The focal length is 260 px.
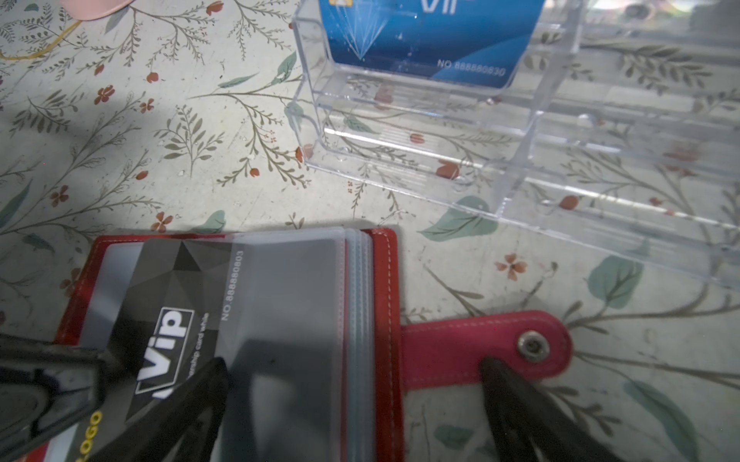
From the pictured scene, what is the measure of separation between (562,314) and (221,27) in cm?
27.2

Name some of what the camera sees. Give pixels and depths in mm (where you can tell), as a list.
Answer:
- black plastic card (172, 288): 107 mm
- blue card (432, 40): 103 mm
- clear acrylic compartment box (400, 159)
- sleeve page (296, 304): 101 mm
- red leather-like card holder (385, 320): 103 mm

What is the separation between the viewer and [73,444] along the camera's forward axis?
0.087 m

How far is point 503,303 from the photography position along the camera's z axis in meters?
0.104

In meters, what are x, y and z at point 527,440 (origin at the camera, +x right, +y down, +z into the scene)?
(0.053, 0.063, 0.081)

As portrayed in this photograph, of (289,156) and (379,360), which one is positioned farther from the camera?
(289,156)

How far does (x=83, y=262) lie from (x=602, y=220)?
258 millimetres

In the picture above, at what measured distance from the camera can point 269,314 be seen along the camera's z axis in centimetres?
10.1

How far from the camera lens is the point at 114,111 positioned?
0.184 meters

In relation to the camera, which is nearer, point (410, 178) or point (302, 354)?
point (302, 354)

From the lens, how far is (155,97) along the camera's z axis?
0.181 metres

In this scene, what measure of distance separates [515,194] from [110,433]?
0.179 m

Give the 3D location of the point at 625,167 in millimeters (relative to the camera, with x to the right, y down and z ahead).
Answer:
(120, -25, 115)

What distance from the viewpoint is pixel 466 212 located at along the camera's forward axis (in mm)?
119

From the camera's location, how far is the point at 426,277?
112 mm

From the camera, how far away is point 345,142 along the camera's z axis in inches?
5.63

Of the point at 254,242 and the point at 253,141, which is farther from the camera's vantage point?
the point at 253,141

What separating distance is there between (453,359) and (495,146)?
0.312ft
